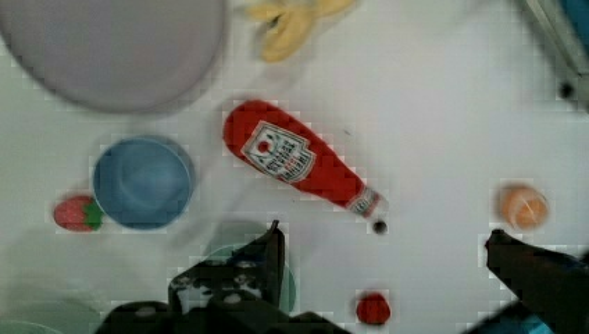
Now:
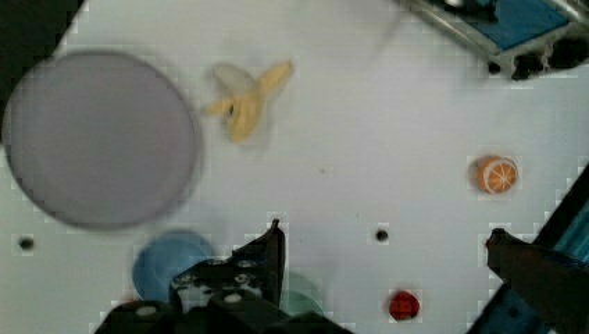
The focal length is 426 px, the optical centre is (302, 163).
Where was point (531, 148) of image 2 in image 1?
hidden
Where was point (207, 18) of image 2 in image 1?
out of view
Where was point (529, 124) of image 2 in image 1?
hidden
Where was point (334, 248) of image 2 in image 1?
hidden
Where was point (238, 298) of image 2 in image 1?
on the gripper
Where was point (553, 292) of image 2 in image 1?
on the gripper
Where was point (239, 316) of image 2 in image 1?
on the gripper
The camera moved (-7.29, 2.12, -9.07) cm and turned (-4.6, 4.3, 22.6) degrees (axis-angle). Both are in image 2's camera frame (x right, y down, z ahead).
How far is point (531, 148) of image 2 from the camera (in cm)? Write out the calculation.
Same point in image 1: hidden, so can't triangulate
Depth ~ 46.7 cm
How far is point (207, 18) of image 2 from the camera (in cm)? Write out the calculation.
Same point in image 1: out of view, so can't triangulate
Depth ~ 45.3 cm
